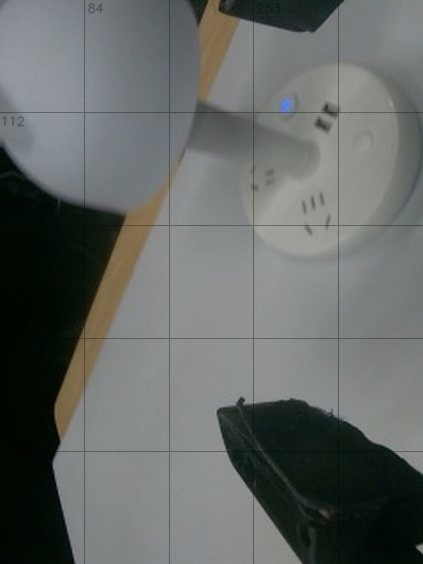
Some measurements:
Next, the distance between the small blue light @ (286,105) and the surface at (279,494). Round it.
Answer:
23 centimeters
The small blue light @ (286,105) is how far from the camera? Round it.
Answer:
24 centimeters
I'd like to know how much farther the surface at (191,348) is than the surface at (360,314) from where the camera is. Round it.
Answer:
13 centimeters
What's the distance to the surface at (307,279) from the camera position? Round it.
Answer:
26 centimeters
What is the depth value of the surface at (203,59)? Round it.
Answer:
40 centimeters
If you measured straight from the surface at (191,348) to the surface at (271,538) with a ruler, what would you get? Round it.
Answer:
16 centimeters
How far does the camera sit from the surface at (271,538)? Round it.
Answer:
28 centimeters
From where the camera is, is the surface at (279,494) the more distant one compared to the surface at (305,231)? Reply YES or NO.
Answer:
NO
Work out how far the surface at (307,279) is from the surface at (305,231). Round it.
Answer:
4 centimeters
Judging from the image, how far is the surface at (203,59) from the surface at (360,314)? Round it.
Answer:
33 centimeters
